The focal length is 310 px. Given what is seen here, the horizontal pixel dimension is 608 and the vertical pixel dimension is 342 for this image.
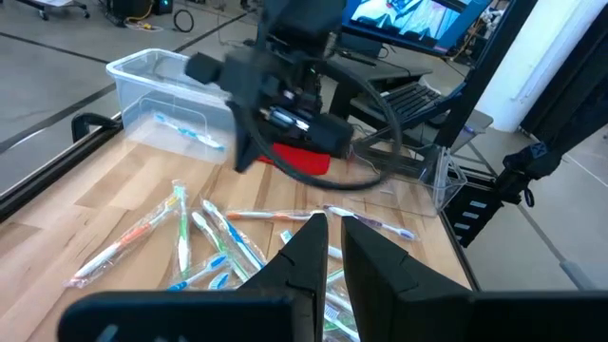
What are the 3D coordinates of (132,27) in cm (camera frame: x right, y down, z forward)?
(-221.1, -186.1, 386.6)

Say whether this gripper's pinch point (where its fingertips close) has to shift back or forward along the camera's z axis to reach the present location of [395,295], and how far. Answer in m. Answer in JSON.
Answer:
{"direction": "back", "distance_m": 0.051}

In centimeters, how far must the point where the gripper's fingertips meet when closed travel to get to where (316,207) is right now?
50.0

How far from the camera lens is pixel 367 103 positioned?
96.8cm

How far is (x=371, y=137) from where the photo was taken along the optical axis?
2.516 ft

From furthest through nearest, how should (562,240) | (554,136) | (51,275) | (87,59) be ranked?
(87,59), (562,240), (554,136), (51,275)

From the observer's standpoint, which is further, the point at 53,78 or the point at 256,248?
the point at 53,78

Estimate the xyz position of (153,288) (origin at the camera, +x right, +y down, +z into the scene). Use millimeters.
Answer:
(-196, 147, 390)

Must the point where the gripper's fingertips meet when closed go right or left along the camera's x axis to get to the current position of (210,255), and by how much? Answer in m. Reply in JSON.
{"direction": "left", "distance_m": 0.151}

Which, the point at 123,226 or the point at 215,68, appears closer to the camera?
the point at 215,68

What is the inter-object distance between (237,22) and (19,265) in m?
5.329

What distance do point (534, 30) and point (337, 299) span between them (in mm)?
4214

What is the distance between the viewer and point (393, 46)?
3.688ft

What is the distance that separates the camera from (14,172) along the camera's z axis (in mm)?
1573

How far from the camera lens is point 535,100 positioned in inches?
143.27

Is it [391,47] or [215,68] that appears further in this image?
[391,47]

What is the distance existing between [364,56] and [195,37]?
3.659 metres

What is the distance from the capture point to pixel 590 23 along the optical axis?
322.5 centimetres

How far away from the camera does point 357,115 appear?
3.212ft

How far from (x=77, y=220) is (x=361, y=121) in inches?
30.45

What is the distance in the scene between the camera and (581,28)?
3247 millimetres

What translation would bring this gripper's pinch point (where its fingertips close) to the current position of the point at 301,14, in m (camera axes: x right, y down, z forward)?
(-0.014, -0.148, 0.139)

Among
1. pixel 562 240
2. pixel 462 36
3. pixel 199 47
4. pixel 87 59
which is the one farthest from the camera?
pixel 199 47

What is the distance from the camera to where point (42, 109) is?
6.741 ft

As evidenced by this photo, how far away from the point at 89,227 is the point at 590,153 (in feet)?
16.363

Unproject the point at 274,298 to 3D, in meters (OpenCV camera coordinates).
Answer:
(-0.004, 0.014, 0.035)

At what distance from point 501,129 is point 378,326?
15.090 ft
